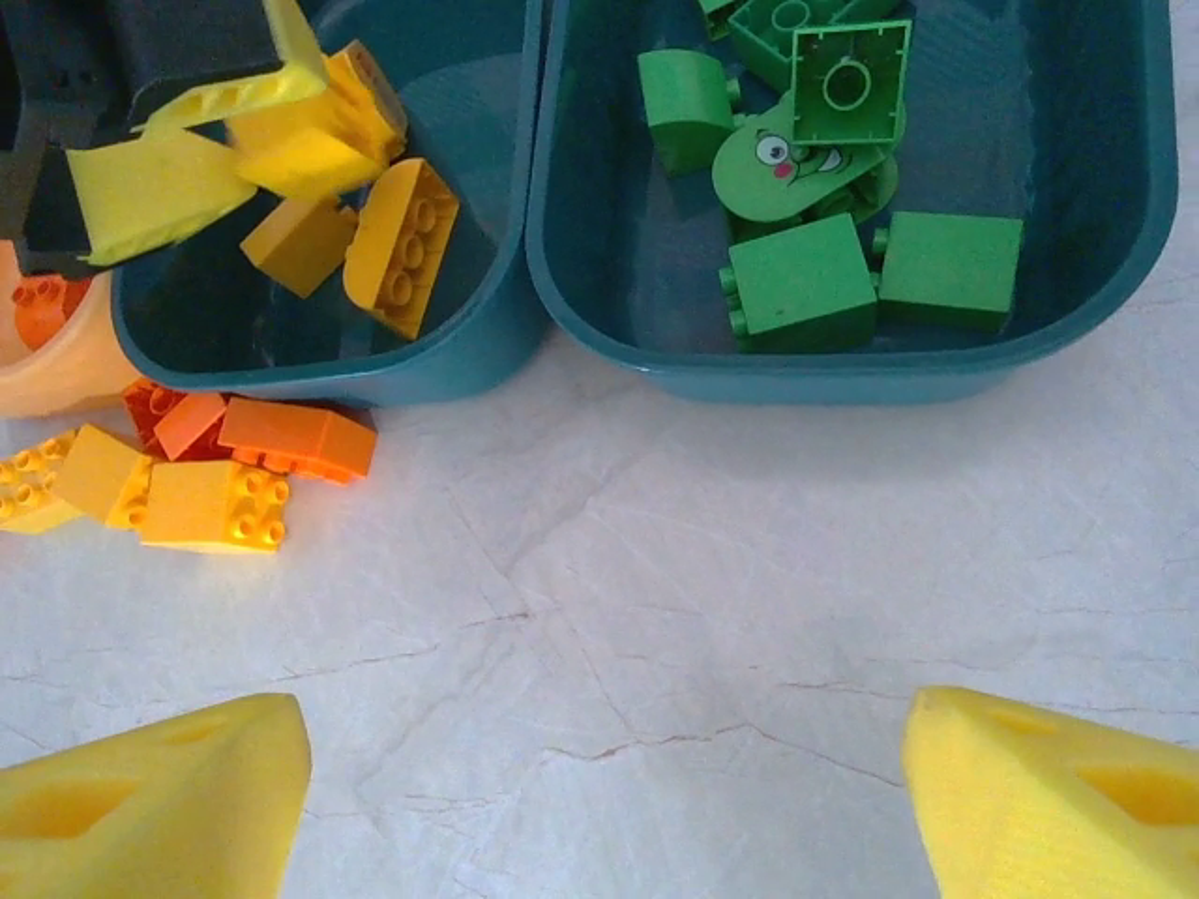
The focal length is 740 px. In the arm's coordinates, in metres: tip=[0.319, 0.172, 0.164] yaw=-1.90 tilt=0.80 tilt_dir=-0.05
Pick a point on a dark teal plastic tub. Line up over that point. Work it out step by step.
Dark teal plastic tub: at (1038, 102)
Going straight down, the gripper lands at: (734, 700)
Error right in the image ≈ 0.115 m
Error up in the image ≈ 0.190 m
Image right, in the arm's axes = (cos(yaw), sin(yaw)) = (cos(-1.90), sin(-1.90)) = (-0.323, -0.946)
Image up, in the arm's axes = (-sin(yaw), cos(yaw)) = (0.946, -0.323)
Move = error right * image right + error up * image up = 0.115 * (-0.323, -0.946) + 0.190 * (0.946, -0.323) = (0.143, -0.170) m
Target = tip + move = (0.319, 0.172) + (0.143, -0.170) = (0.462, 0.002) m
Distance to move = sqrt(0.143^2 + (-0.170)^2) = 0.222 m
Already lined up (within 0.02 m)? 0.222 >= 0.02, so no
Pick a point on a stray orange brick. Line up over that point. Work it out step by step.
Stray orange brick: at (306, 441)
Going straight down, the gripper lands at: (734, 700)
Error right in the image ≈ -0.145 m
Error up in the image ≈ 0.090 m
Image right, in the arm's axes = (cos(yaw), sin(yaw)) = (cos(-1.90), sin(-1.90)) = (-0.323, -0.946)
Image up, in the arm's axes = (-sin(yaw), cos(yaw)) = (0.946, -0.323)
Move = error right * image right + error up * image up = -0.145 * (-0.323, -0.946) + 0.090 * (0.946, -0.323) = (0.132, 0.108) m
Target = tip + move = (0.319, 0.172) + (0.132, 0.108) = (0.451, 0.280) m
Distance to move = sqrt(0.132^2 + 0.108^2) = 0.171 m
Already lined up (within 0.02 m)? 0.171 >= 0.02, so no
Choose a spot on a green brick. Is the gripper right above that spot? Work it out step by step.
Green brick: at (947, 263)
Going straight down, the gripper lands at: (734, 700)
Error right in the image ≈ 0.076 m
Error up in the image ≈ 0.128 m
Image right, in the arm's axes = (cos(yaw), sin(yaw)) = (cos(-1.90), sin(-1.90)) = (-0.323, -0.946)
Image up, in the arm's axes = (-sin(yaw), cos(yaw)) = (0.946, -0.323)
Move = error right * image right + error up * image up = 0.076 * (-0.323, -0.946) + 0.128 * (0.946, -0.323) = (0.097, -0.113) m
Target = tip + move = (0.319, 0.172) + (0.097, -0.113) = (0.416, 0.059) m
Distance to move = sqrt(0.097^2 + (-0.113)^2) = 0.149 m
Lined up (within 0.02 m)? 0.149 >= 0.02, so no
